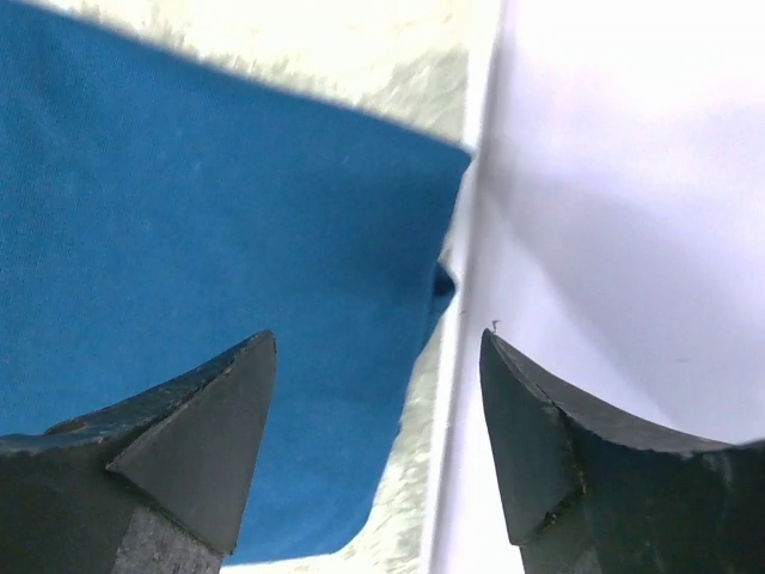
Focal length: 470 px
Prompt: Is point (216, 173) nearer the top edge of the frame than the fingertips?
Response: yes

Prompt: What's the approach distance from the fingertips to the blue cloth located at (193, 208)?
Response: 55mm

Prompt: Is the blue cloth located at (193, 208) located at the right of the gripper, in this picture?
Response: no

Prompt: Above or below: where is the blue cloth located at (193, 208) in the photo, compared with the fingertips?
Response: above

